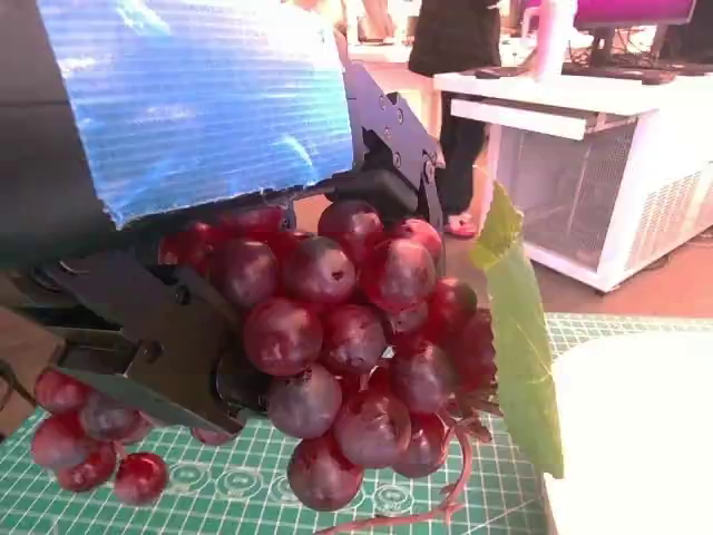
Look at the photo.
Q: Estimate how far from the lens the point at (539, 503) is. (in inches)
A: 8.9 in
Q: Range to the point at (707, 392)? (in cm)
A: 25.6 cm
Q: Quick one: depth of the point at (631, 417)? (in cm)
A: 25.0 cm
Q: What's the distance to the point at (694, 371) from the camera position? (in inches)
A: 10.1 in
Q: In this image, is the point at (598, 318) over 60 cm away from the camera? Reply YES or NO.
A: NO
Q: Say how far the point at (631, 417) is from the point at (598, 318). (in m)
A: 0.139 m
